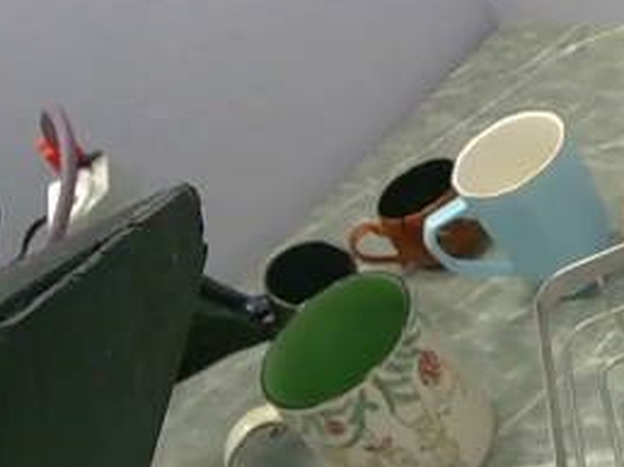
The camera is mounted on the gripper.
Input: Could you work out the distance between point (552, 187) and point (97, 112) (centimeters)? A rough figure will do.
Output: About 42 cm
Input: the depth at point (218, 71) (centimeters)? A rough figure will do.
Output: About 89 cm
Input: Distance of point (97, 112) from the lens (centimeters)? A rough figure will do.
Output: About 84 cm
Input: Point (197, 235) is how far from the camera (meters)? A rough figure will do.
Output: About 0.16 m
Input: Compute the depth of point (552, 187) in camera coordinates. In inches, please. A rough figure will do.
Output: About 23 in
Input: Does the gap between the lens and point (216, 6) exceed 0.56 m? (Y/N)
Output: Y
